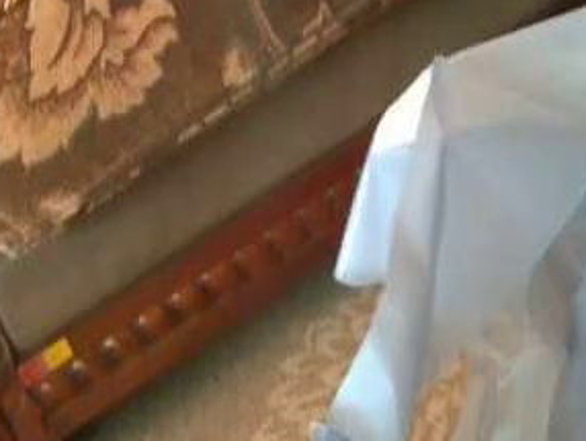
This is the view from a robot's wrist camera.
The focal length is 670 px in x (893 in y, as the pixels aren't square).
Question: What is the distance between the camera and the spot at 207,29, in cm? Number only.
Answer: 63.0

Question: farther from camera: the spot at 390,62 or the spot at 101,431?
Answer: spot at 101,431

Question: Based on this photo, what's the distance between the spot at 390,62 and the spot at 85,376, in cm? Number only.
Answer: 43.2

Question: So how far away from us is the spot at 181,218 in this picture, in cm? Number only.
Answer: 74.3

